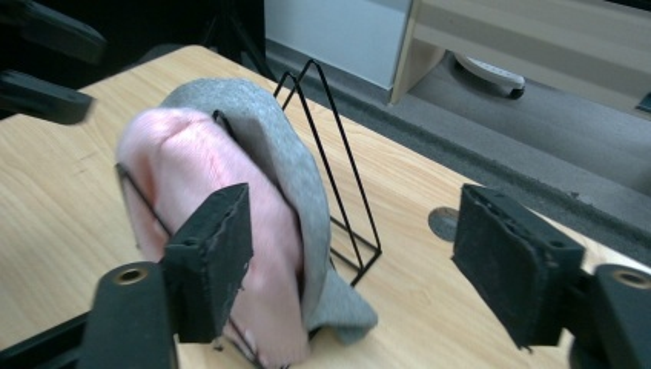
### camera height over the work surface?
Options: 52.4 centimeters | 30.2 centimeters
30.2 centimeters

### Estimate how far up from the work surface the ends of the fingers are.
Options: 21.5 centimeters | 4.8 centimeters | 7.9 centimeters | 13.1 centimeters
21.5 centimeters

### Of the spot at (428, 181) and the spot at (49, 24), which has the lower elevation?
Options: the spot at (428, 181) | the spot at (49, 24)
the spot at (428, 181)

